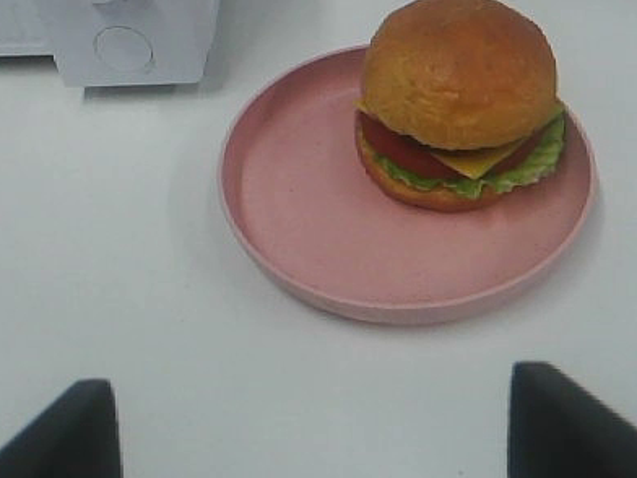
Judging by true size rather than image size, which is smaller: the round brown bun seen at <457, 69> or the round button seen at <122, 47>?
Answer:
The round button.
Which side is the round button seen at <122, 47> on compared to the pink plate seen at <363, 256> in the image, right or left?
Answer:
Left.
Direction in the image for moving the pink plate seen at <363, 256> to the round button seen at <122, 47>? Answer up or down.
Answer:
Up.
